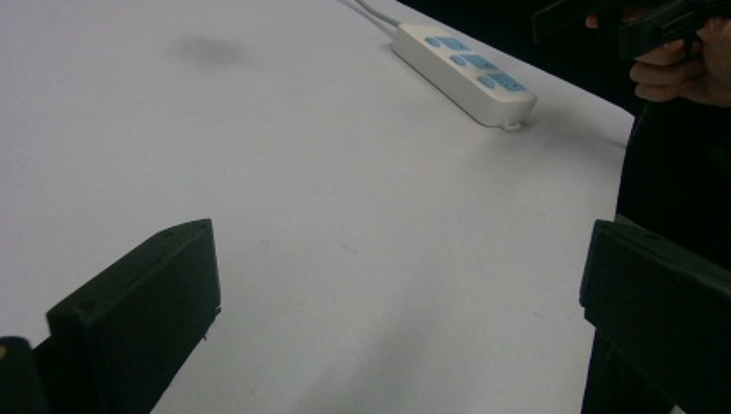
<question>how far away is the power strip from the camera in this shot
(Use "null" if it's out of view.)</question>
<answer>around 36.1 centimetres</answer>
<question>Depth-wise, which is further back, the spot at (302, 119) or the spot at (238, 297)?</question>
<answer>the spot at (302, 119)</answer>
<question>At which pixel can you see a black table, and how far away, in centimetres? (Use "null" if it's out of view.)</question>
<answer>null</answer>
<question>How far is the spot at (80, 111) from me, looking through this camera?</question>
<answer>around 21.9 centimetres</answer>
